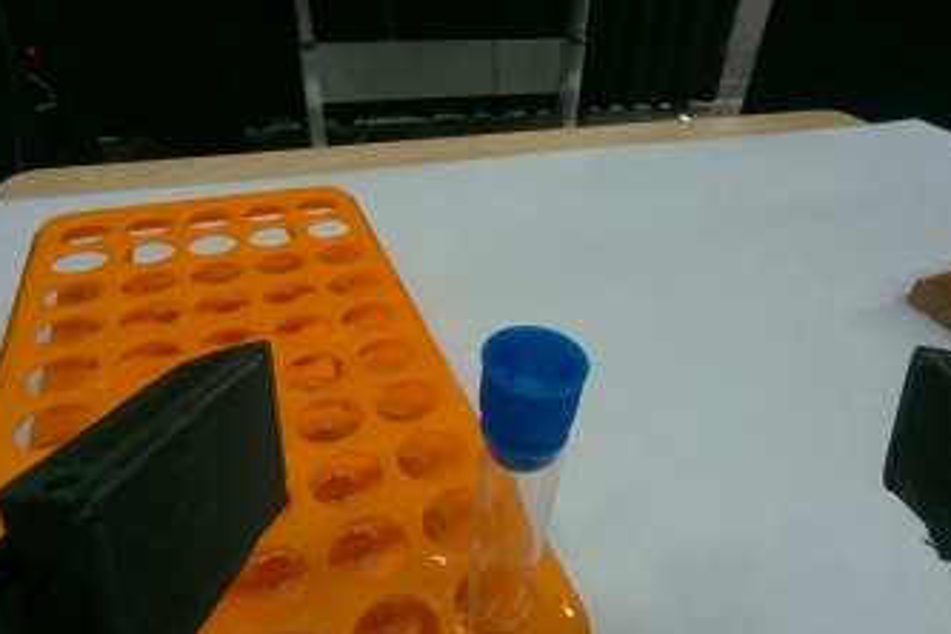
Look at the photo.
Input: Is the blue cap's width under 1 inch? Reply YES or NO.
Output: YES
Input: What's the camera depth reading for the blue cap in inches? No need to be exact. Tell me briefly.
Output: It's about 4 inches away.
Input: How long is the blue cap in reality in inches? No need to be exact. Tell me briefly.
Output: It's about 1 inch long.
